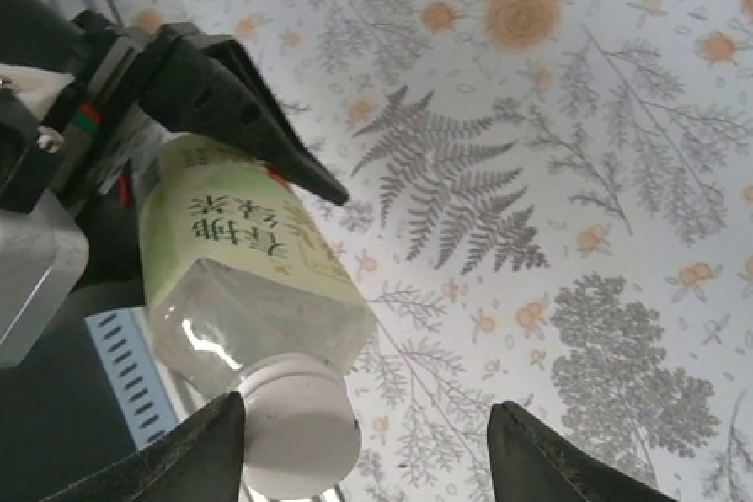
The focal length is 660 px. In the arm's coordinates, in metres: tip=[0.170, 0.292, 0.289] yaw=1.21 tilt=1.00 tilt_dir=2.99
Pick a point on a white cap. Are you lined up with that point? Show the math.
White cap: at (300, 428)
Going straight down, the gripper lands at: (511, 398)
Gap right in the image ≈ -0.016 m
Gap up in the image ≈ -0.004 m
Image right, in the arm's axes = (cos(yaw), sin(yaw)) = (cos(1.21), sin(1.21)) = (0.353, 0.936)
Image up, in the arm's axes = (-sin(yaw), cos(yaw)) = (-0.936, 0.353)
Move = gap right · image right + gap up · image up = -0.016 · (0.353, 0.936) + (-0.004) · (-0.936, 0.353) = (-0.002, -0.016) m
New position = tip + move = (0.170, 0.292) + (-0.002, -0.016) = (0.168, 0.276) m
Length of the move = √((-0.002)² + (-0.016)²) = 0.016 m
Lined up (within 0.02 m)? 0.016 < 0.02, so yes
